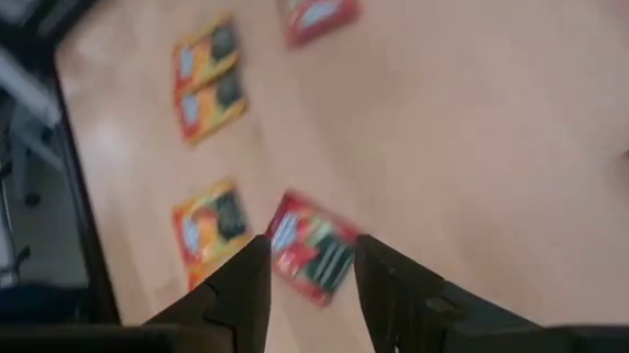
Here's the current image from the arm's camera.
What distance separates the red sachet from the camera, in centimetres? 28.5
